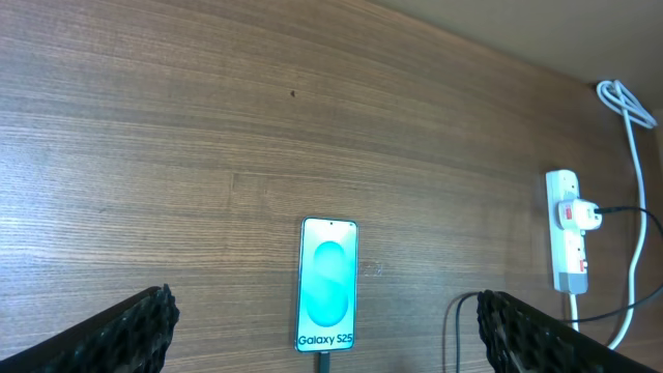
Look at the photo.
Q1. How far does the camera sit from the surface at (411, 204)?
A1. Looks like 0.455 m.

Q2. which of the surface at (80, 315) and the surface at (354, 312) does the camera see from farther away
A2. I'd go with the surface at (354, 312).

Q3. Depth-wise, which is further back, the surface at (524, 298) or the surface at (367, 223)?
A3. The surface at (524, 298) is further.

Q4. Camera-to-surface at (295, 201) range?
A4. 0.388 m.

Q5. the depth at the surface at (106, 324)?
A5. It's roughly 0.070 m from the lens.

